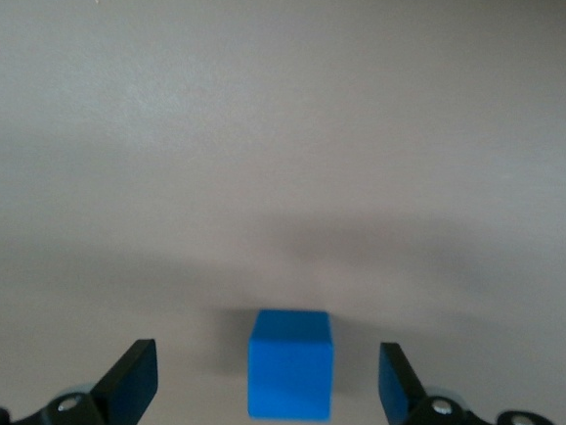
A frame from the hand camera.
Distance of the spot at pixel (261,33) from the lens? Round it.
roughly 24 centimetres
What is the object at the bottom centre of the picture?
A blue block.
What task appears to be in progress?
The gripper appears to be positioned to grasp the object between its open fingers.
I'd like to know the distance between the blue block near (289,365) and the spot at pixel (261,33). Round it.
roughly 21 centimetres
Give me the depth of the blue block near (289,365). Round it.
roughly 22 centimetres
Checking: how far is the spot at pixel (144,365) from my camera right now? Round it.
roughly 14 centimetres
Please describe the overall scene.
A plain, greyish surface fills most of the view, with soft shadows across it. A single blue block sits near the bottom centre, between two black gripper fingers that enter from the lower left and lower right. No other objects are clearly visible.
